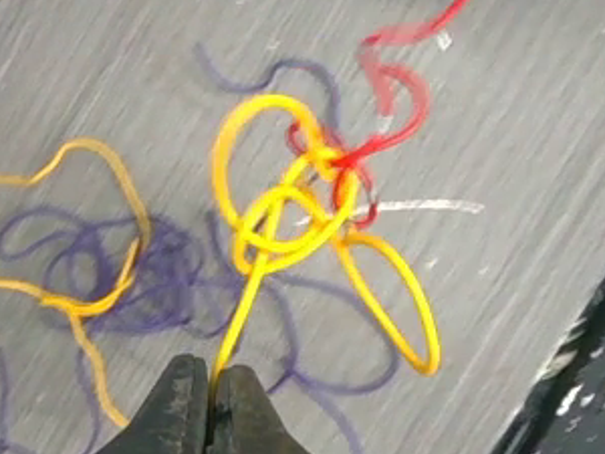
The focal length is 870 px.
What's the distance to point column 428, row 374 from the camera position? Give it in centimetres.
The camera is 38.0 cm from point column 428, row 374.
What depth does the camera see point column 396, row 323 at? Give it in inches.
It's 14.9 in away.
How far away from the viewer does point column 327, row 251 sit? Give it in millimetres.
That's 371 mm.
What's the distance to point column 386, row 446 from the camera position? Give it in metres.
Point column 386, row 446 sits about 0.378 m away.
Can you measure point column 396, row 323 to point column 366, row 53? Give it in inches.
It's about 4.5 in.
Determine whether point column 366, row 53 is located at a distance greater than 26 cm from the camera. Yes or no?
yes
